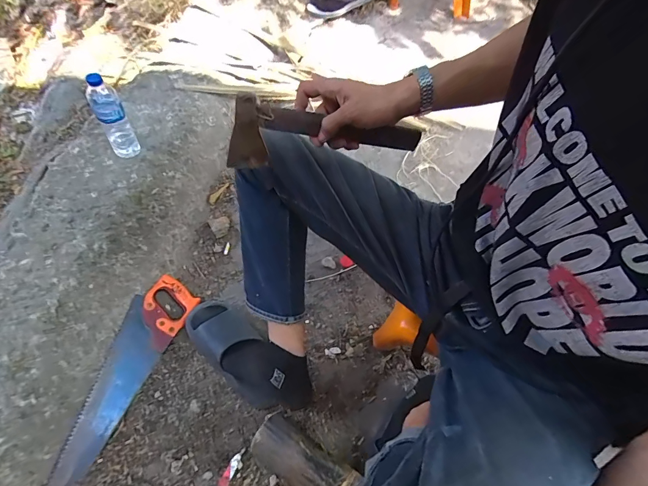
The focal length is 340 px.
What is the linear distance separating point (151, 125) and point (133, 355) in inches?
24.88

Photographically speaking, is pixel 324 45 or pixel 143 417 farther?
pixel 324 45

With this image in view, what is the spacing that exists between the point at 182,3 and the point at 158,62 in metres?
0.432

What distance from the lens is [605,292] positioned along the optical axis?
27.7cm

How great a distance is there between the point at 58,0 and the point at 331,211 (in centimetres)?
211.4

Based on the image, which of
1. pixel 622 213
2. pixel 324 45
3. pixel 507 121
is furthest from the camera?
pixel 324 45

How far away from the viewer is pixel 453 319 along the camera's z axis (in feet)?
1.585

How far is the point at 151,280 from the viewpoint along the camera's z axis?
847mm

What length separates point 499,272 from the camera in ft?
1.289

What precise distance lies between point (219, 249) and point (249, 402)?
400 mm

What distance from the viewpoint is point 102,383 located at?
28.82 inches

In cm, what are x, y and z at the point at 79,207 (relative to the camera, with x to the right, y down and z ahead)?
(-60.8, -8.9, 85.4)

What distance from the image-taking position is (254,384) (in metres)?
0.728

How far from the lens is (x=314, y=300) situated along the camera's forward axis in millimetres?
860

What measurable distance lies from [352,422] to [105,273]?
0.648m

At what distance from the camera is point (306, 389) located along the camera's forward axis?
0.691 m

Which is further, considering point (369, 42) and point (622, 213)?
point (369, 42)

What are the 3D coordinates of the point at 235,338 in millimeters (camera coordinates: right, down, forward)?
(-201, 218, 784)

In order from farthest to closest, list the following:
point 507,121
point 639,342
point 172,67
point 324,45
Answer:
point 324,45, point 172,67, point 507,121, point 639,342

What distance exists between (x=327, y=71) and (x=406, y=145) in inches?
31.58

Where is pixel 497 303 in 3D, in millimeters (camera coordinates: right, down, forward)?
(209, 72, 414)

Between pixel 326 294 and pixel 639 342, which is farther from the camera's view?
pixel 326 294

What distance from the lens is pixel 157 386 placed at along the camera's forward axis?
764 millimetres
